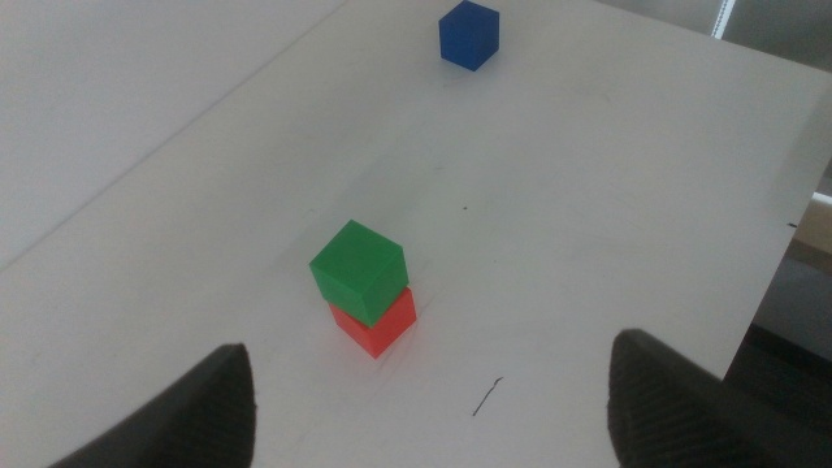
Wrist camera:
the green cube at x=359, y=271 - width = 0.07 m
shallower of the green cube at x=359, y=271 and the blue cube at x=469, y=25 = the green cube
